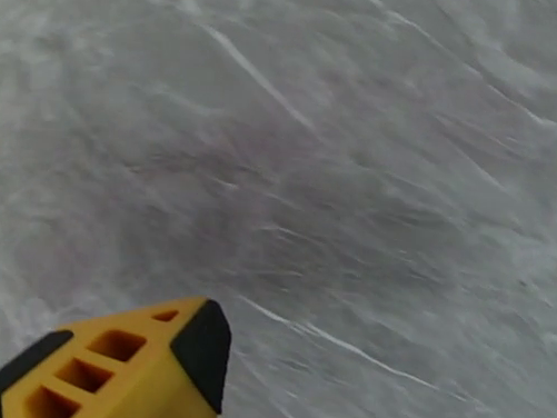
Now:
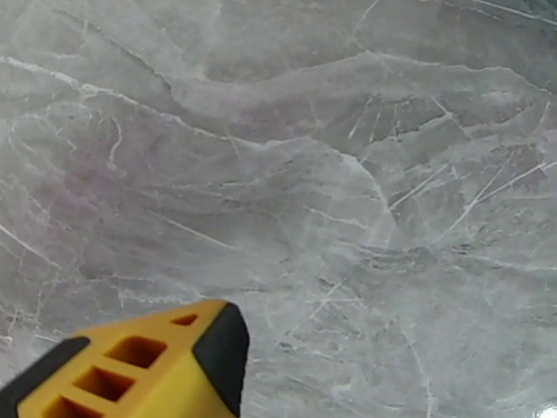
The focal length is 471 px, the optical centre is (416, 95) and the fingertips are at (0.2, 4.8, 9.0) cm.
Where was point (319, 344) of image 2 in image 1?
[548, 292]
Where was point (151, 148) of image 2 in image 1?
[449, 85]
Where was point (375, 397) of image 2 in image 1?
out of view
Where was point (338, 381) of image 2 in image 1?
[552, 331]
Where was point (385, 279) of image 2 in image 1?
out of view
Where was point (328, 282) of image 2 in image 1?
out of view
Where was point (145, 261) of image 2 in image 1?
[423, 171]
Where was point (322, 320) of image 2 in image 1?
out of view
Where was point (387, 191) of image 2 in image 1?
out of view
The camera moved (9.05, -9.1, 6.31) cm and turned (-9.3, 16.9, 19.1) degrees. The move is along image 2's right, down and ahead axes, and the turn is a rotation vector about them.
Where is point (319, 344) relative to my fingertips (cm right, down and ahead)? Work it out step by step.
In image 1: (548, 292)
Lens distortion: too large to triangulate
Estimated depth ≈ 25.3 cm
Right of the camera ≈ -6.0 cm
Down from the camera ≈ 15.2 cm
From the fingertips = (right, down, depth) - fingertips = (-6.0, 15.2, 25.3) - (0.2, 4.8, 9.0) = (-6.2, 10.4, 16.3) cm
Between the fingers? no
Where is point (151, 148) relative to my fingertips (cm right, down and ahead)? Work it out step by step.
In image 1: (449, 85)
Lens distortion: too large to triangulate
Estimated depth ≈ 28.1 cm
Right of the camera ≈ -18.2 cm
Down from the camera ≈ 3.6 cm
From the fingertips = (right, down, depth) - fingertips = (-18.2, 3.6, 28.1) - (0.2, 4.8, 9.0) = (-18.4, -1.2, 19.1) cm
Between the fingers? no
